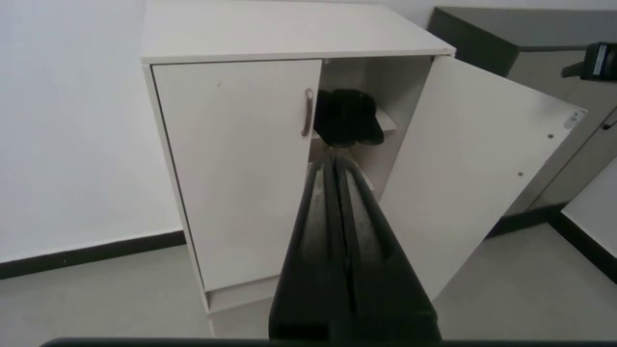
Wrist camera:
<question>Which one's further back, pixel column 184, row 19 or pixel column 197, row 326?</question>
<answer>pixel column 197, row 326</answer>
<question>Is it pixel column 551, row 137 or pixel column 183, row 93 that's closer to the camera?</question>
<answer>pixel column 183, row 93</answer>
<question>What's the range from the camera to pixel column 247, row 115?</question>
<answer>530 mm</answer>
<question>From the camera, how far is pixel column 234, row 278?</question>
<answer>867 mm</answer>
<question>Find the depth of pixel column 300, row 113.</question>
<answer>568 mm</answer>
<question>How far is pixel column 184, row 19 to pixel column 197, row 326?</question>
<answer>849 mm</answer>
